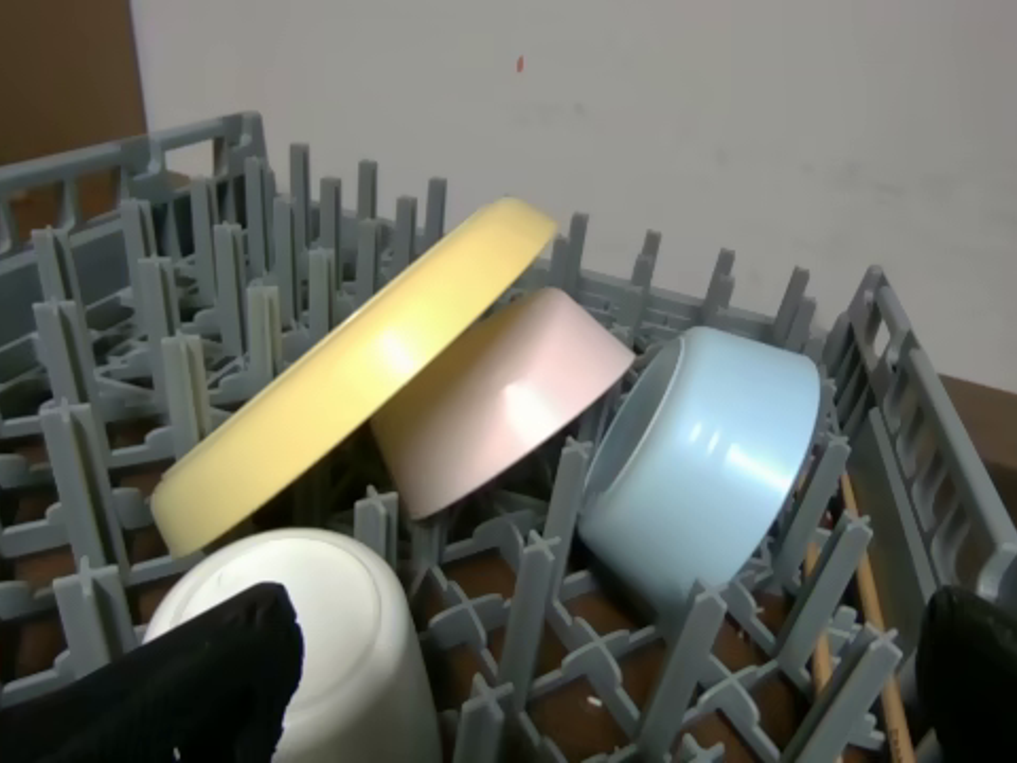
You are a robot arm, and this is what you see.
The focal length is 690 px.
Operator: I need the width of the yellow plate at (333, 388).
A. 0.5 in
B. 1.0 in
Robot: B
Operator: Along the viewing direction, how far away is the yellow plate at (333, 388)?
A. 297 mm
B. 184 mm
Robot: B
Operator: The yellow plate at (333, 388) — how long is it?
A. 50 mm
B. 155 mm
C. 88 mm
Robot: B
